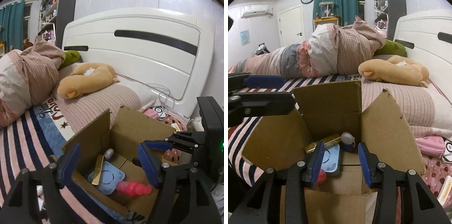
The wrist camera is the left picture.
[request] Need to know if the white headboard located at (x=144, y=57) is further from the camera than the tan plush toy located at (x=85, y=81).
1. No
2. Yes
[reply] 2
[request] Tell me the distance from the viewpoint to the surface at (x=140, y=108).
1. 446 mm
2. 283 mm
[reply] 1
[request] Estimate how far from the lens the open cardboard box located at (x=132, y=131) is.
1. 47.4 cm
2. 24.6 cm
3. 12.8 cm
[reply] 2
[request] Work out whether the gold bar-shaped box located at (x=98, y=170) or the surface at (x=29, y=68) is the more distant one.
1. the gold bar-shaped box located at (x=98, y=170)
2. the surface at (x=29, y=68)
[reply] 2
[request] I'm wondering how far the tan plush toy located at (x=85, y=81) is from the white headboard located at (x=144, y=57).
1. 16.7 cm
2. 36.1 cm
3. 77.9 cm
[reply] 2
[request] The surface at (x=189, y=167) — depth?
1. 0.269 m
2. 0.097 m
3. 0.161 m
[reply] 2
